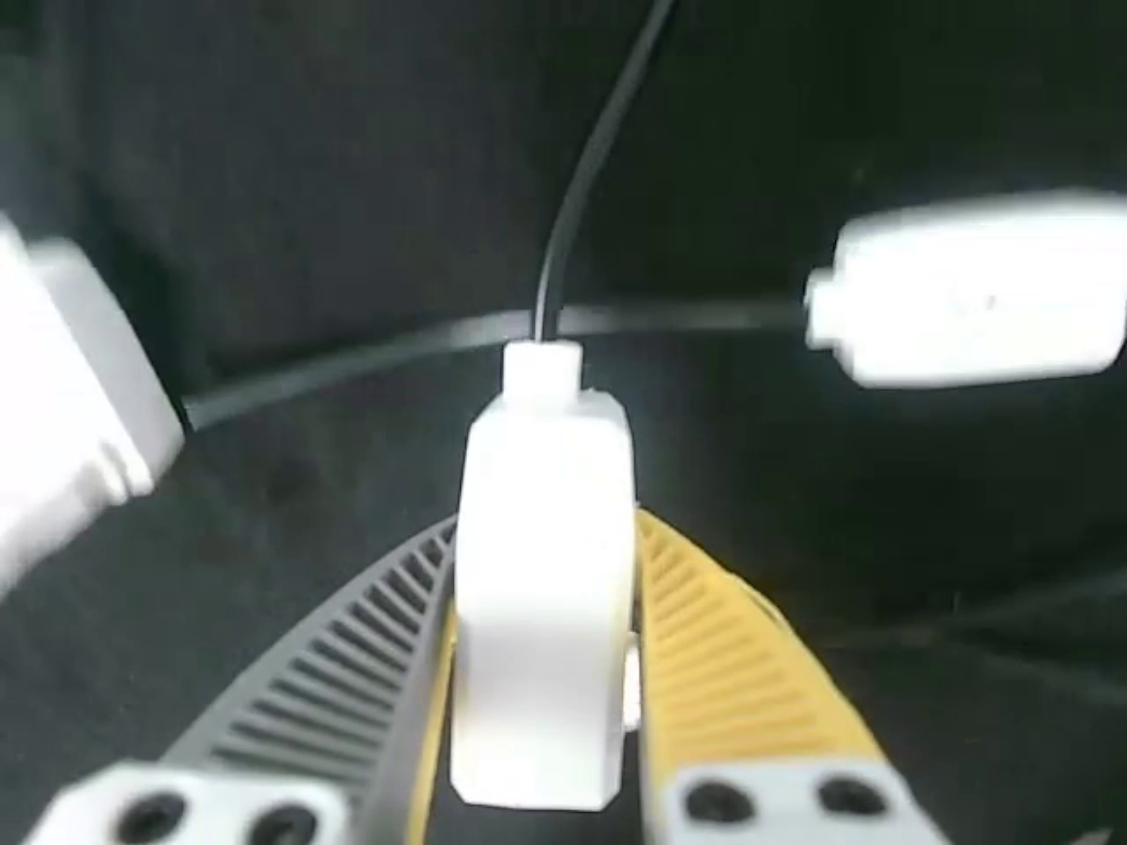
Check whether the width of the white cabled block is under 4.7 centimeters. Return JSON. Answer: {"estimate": true}
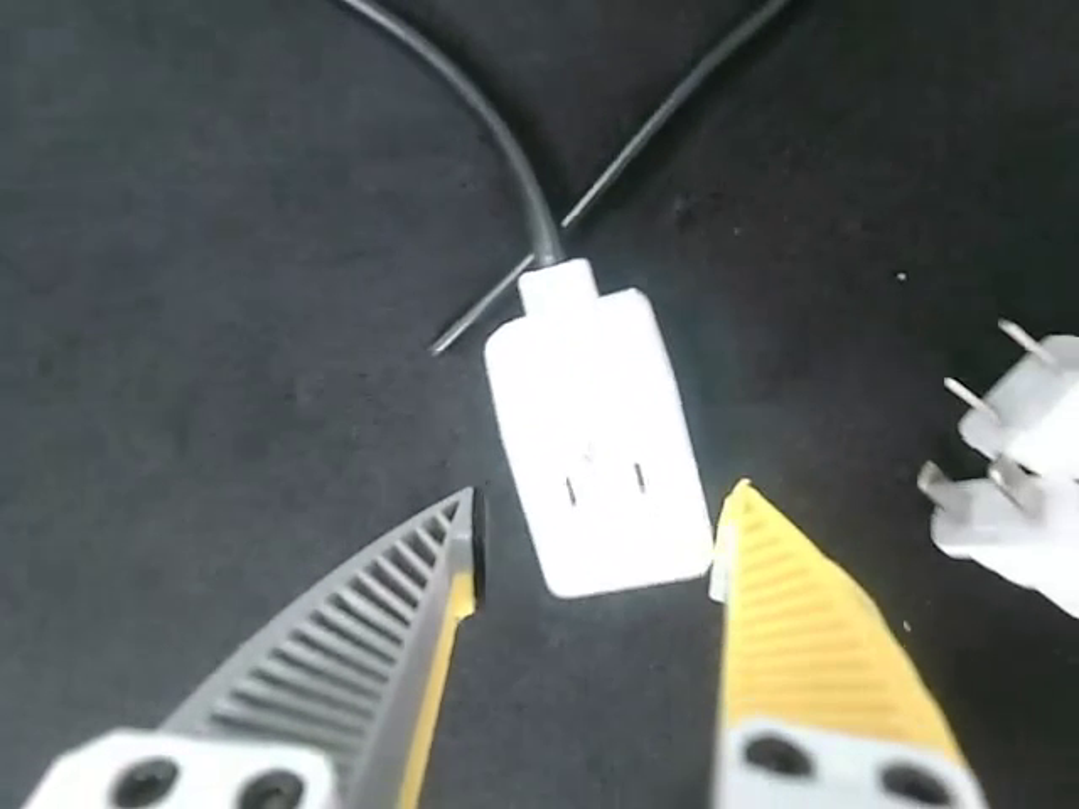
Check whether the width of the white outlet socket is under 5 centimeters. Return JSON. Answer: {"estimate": true}
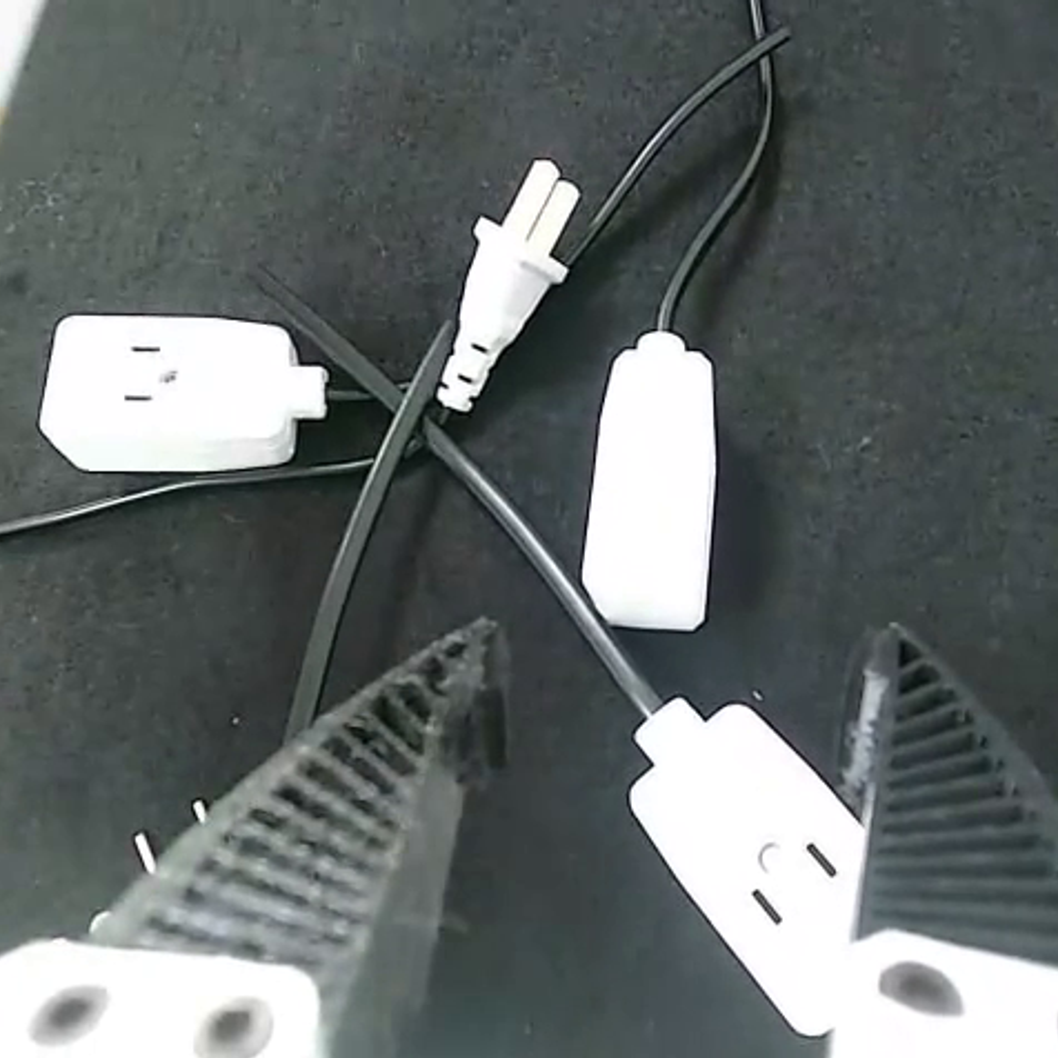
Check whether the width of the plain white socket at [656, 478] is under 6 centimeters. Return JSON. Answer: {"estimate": true}
